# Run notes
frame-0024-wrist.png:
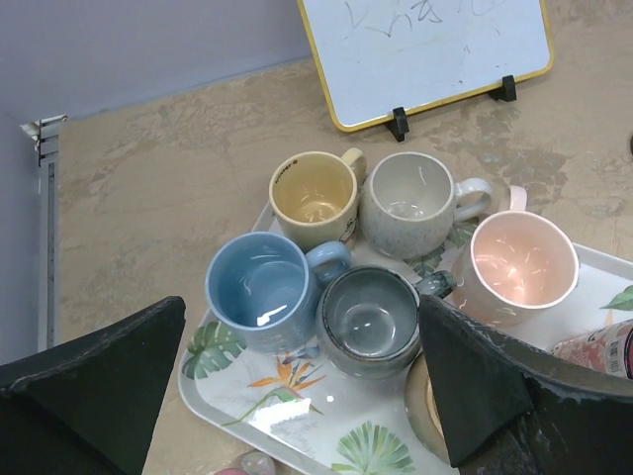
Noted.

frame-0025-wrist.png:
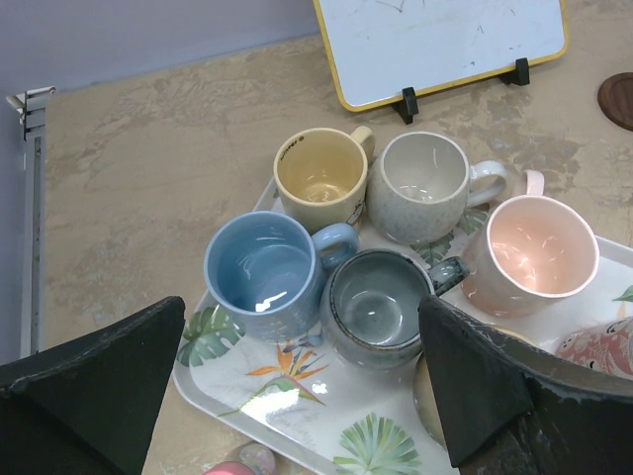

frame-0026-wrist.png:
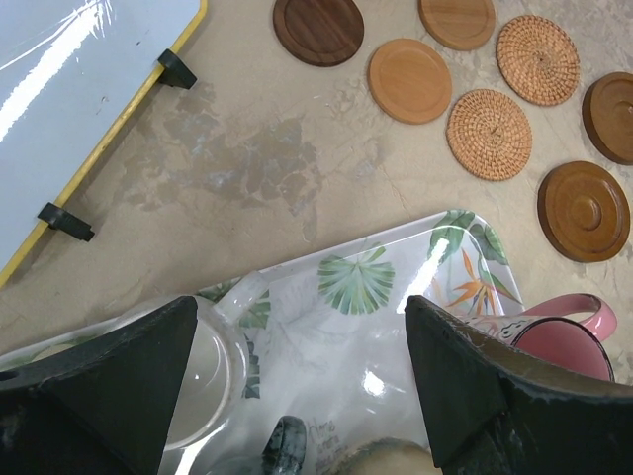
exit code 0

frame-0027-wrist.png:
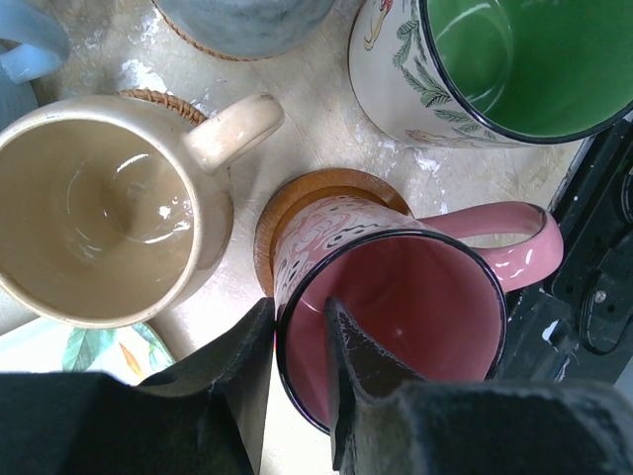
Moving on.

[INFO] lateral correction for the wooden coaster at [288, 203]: left by 0.5 inches
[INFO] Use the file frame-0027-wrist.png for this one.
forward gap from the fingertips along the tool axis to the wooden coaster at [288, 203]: 3.8 inches
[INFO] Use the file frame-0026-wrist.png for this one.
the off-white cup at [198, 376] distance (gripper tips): 4.3 inches
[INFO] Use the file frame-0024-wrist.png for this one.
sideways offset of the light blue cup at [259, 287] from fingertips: left by 2.2 inches
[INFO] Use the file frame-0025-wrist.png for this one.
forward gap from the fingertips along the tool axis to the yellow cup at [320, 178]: 8.9 inches
